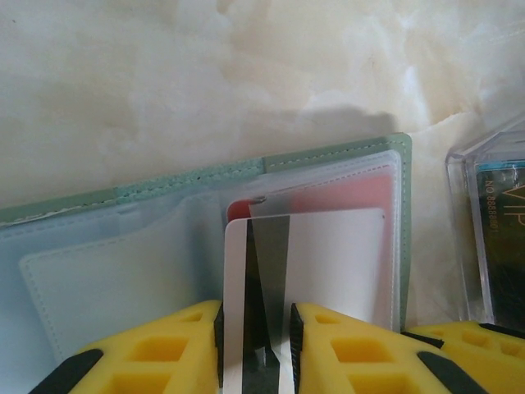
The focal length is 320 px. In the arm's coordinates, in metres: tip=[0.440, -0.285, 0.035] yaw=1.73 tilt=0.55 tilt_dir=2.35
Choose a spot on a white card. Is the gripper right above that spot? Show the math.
White card: at (328, 263)
Where the gripper would land: (259, 317)
Offset right in the image ≈ 0.020 m
Offset up in the image ≈ 0.015 m
Image right, in the arm's axes = (cos(yaw), sin(yaw)) = (cos(1.73), sin(1.73)) = (-0.159, 0.987)
Image up, in the arm's axes = (-sin(yaw), cos(yaw)) = (-0.987, -0.159)
Move = offset right × image right + offset up × image up = 0.020 × (-0.159, 0.987) + 0.015 × (-0.987, -0.159) = (-0.018, 0.017) m
Goal = tip + move = (0.440, -0.285) + (-0.018, 0.017) = (0.422, -0.268) m
Length of the move = √((-0.018)² + 0.017²) = 0.025 m
Lined up (within 0.02 m)? 0.025 ≥ 0.02, so no
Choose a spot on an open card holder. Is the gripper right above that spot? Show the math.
Open card holder: at (328, 152)
Where the gripper would land: (259, 317)
Offset right in the image ≈ 0.034 m
Offset up in the image ≈ 0.047 m
Image right, in the arm's axes = (cos(yaw), sin(yaw)) = (cos(1.73), sin(1.73)) = (-0.159, 0.987)
Image up, in the arm's axes = (-sin(yaw), cos(yaw)) = (-0.987, -0.159)
Move = offset right × image right + offset up × image up = 0.034 × (-0.159, 0.987) + 0.047 × (-0.987, -0.159) = (-0.052, 0.026) m
Goal = tip + move = (0.440, -0.285) + (-0.052, 0.026) = (0.388, -0.259) m
Length of the move = √((-0.052)² + 0.026²) = 0.058 m
Lined up (within 0.02 m)? 0.058 ≥ 0.02, so no
